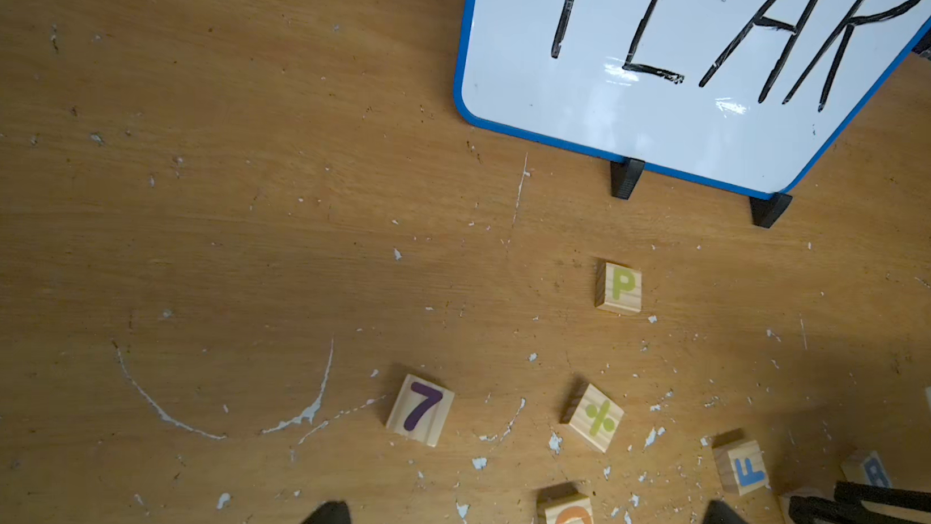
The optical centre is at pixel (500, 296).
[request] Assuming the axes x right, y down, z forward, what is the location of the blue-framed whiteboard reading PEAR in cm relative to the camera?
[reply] (13.3, -14.9, 26.0)
